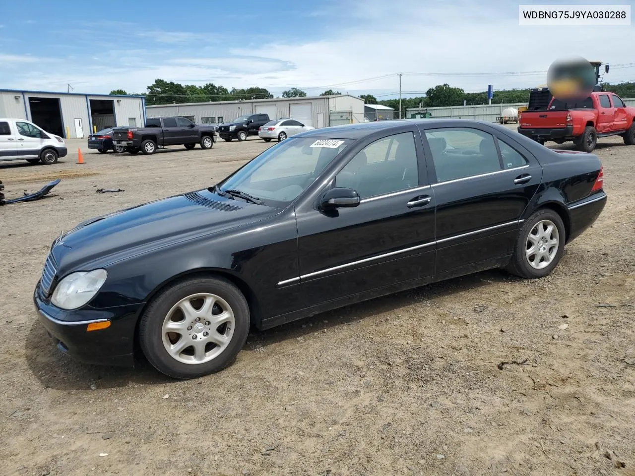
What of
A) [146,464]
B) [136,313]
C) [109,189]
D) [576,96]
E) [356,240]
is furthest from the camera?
[576,96]

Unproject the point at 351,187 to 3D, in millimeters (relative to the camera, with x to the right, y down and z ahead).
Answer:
(266, -388, 3865)

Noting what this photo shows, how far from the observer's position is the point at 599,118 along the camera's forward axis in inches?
615

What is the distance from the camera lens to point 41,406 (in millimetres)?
3092

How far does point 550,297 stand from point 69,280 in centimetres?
382

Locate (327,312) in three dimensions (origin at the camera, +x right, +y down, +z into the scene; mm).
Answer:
(84, 644, 4359)

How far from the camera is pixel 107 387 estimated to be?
10.8 ft

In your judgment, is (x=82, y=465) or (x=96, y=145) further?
(x=96, y=145)

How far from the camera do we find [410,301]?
14.7ft

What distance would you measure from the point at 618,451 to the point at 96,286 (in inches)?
118

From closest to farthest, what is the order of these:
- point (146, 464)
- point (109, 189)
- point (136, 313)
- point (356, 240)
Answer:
point (146, 464), point (136, 313), point (356, 240), point (109, 189)

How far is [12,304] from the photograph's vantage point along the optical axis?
475 cm

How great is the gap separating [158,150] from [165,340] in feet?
81.6

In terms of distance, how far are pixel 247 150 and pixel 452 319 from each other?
20841 mm

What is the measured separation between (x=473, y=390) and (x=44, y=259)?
543 cm

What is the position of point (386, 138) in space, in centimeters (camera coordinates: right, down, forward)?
(57, -83, 417)

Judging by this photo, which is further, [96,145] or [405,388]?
[96,145]

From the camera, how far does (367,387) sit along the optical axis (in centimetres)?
314

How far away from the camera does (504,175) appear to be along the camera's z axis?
449cm

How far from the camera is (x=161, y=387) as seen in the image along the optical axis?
3.26 m

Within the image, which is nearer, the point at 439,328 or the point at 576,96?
the point at 439,328

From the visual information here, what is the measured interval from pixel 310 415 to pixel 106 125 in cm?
6091

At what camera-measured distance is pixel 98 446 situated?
8.86 feet
